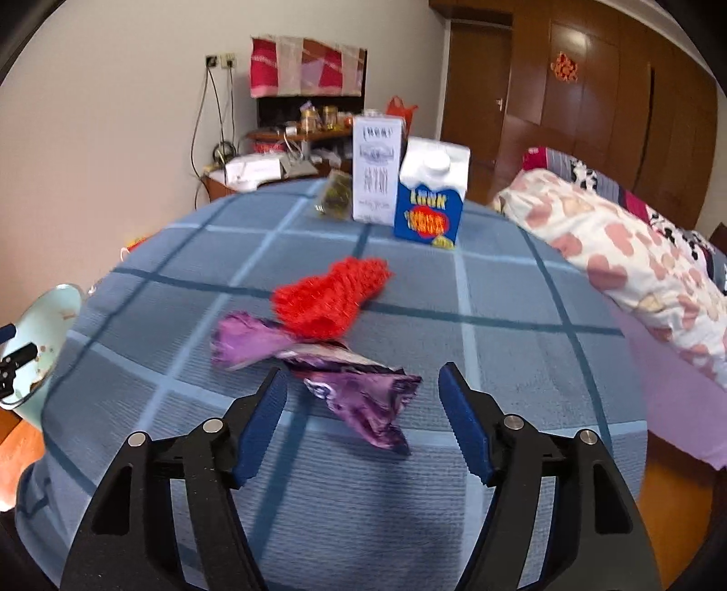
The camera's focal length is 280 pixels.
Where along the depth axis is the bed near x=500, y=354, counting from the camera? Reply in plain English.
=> The bed near x=500, y=354 has a depth from the camera of 18.9 centimetres.
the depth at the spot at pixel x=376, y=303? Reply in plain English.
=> The camera is separated from the spot at pixel x=376, y=303 by 23.2 centimetres.
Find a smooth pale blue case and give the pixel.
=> I can't spot any smooth pale blue case.
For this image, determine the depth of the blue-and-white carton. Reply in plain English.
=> The blue-and-white carton is at a depth of 27.9 centimetres.
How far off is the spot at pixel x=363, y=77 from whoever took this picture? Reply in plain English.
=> The range from the camera to the spot at pixel x=363, y=77 is 153.7 centimetres.
